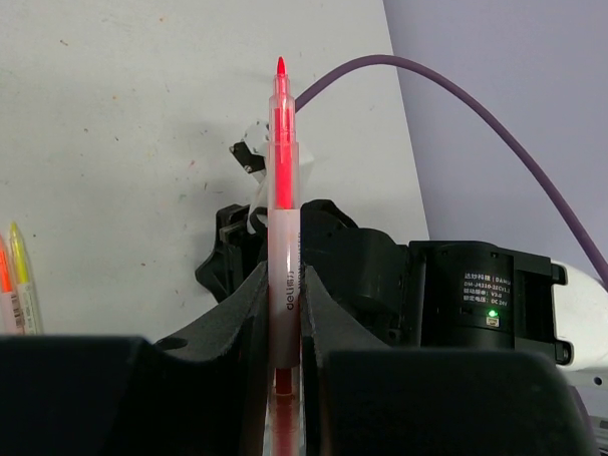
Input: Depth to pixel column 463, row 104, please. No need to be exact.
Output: 74 cm
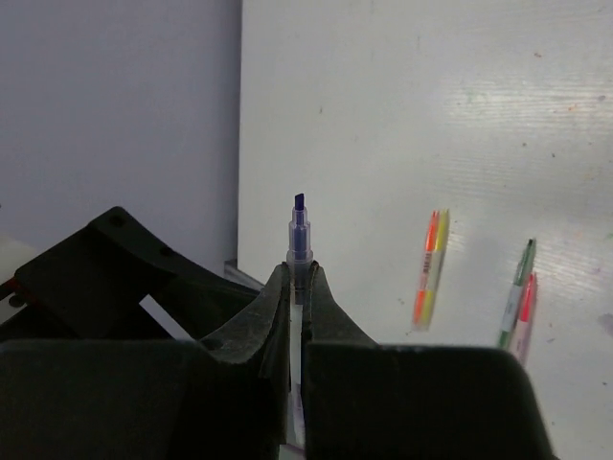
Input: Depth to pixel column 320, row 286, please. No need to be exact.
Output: 12 cm
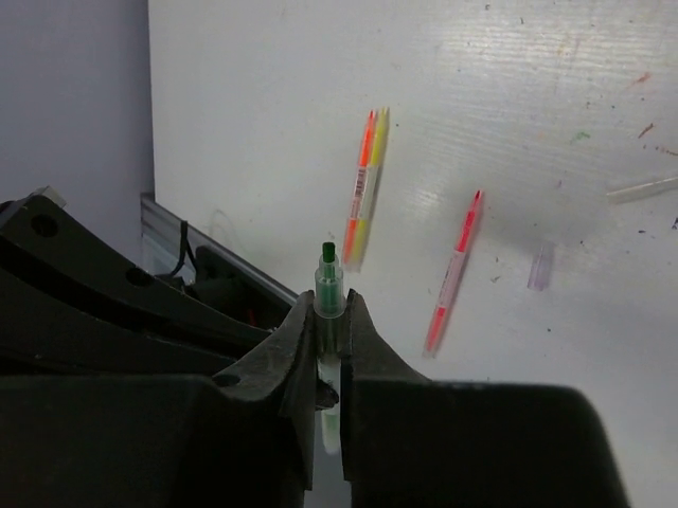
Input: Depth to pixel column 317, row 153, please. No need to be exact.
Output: 40 cm
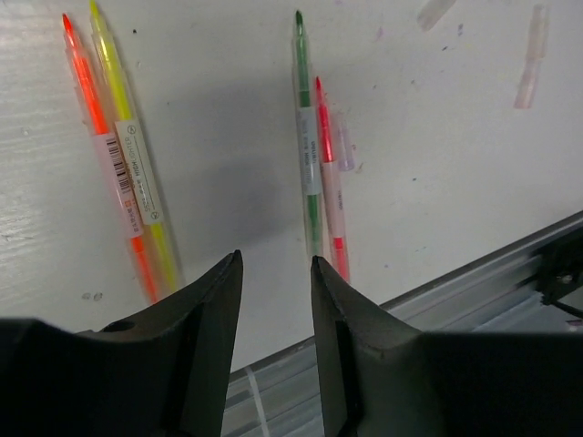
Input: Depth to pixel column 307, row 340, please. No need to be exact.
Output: 25 cm
